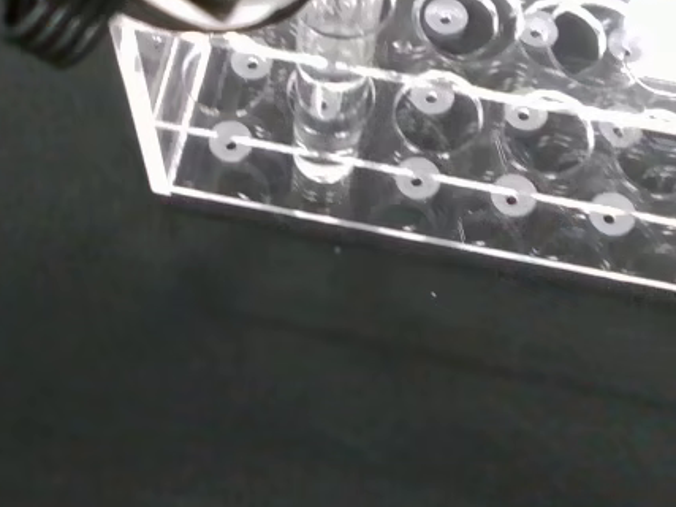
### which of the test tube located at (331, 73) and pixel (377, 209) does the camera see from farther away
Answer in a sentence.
Pixel (377, 209), it's more distant.

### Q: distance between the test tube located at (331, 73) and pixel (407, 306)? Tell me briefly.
Approximately 0.067 m.

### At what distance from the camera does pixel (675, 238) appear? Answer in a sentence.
It's about 0.244 m away.

